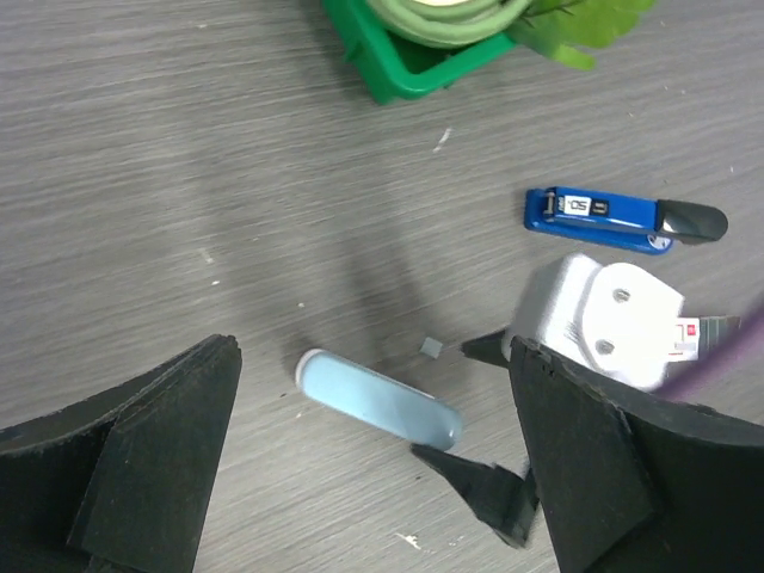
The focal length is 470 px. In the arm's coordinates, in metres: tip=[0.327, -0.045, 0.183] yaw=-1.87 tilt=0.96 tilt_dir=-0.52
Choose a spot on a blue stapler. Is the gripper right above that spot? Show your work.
Blue stapler: pixel (633, 223)
Where the gripper would land: (295, 327)
Offset right in the picture ≈ 0.241 m
Offset up in the picture ≈ 0.075 m
Picture right, in the arm's axes = (cos(yaw), sin(yaw)) = (cos(-1.87), sin(-1.87)) = (-0.295, -0.956)
Picture up, in the arm's axes = (-sin(yaw), cos(yaw)) = (0.956, -0.295)
Move = offset right × picture right + offset up × picture up = 0.241 × (-0.295, -0.956) + 0.075 × (0.956, -0.295) = (0.001, -0.253) m
Goal = tip + move = (0.327, -0.045) + (0.001, -0.253) = (0.328, -0.298) m
Length of the move = √(0.001² + (-0.253)²) = 0.253 m
Lined up (within 0.02 m)? 0.253 ≥ 0.02, so no
